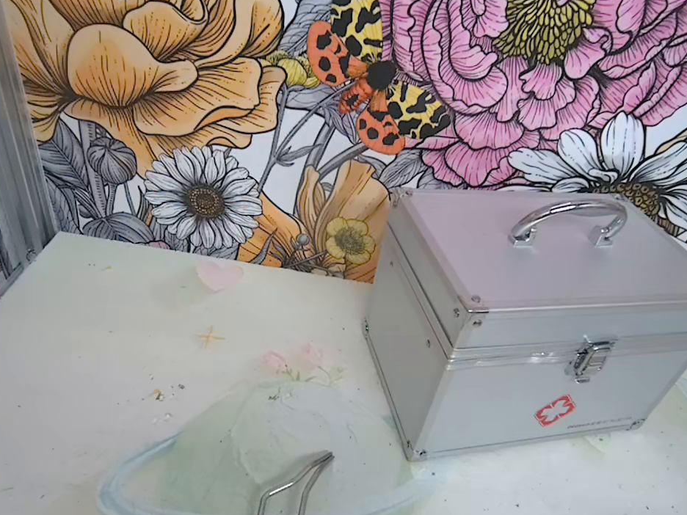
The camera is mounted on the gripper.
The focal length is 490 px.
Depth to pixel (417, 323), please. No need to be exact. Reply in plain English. The distance between the lens and pixel (417, 323) is 39 cm.
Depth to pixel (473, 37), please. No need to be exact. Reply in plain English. The distance between the lens and pixel (473, 37) is 47 cm.
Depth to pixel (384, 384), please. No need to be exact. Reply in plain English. The distance between the lens and pixel (384, 384) is 47 cm.
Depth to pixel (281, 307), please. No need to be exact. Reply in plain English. The distance between the lens and pixel (281, 307) is 54 cm.
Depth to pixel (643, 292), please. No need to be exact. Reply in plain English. The distance between the lens and pixel (643, 292) is 37 cm.
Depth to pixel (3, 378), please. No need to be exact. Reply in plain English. The distance between the lens and pixel (3, 378) is 42 cm.
